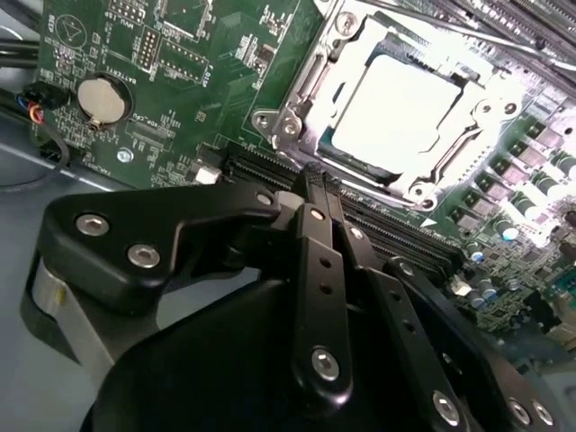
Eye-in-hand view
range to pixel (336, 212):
131 mm.
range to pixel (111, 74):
152 mm.
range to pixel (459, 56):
142 mm.
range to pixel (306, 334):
67 mm.
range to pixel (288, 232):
111 mm.
